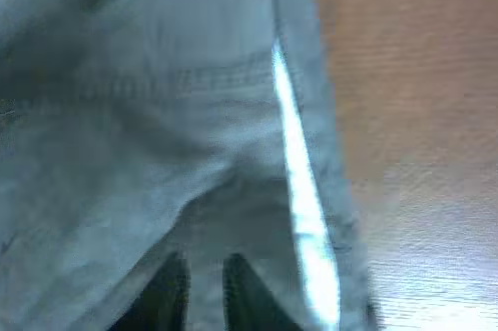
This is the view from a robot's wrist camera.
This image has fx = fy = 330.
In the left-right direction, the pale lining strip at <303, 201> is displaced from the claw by 0.053m to the right.
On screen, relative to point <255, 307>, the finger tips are higher.
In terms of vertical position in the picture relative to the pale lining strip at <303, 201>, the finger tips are further down.
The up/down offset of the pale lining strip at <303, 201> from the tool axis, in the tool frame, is 0.027m down.
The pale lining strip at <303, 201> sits 0.175m from the camera.
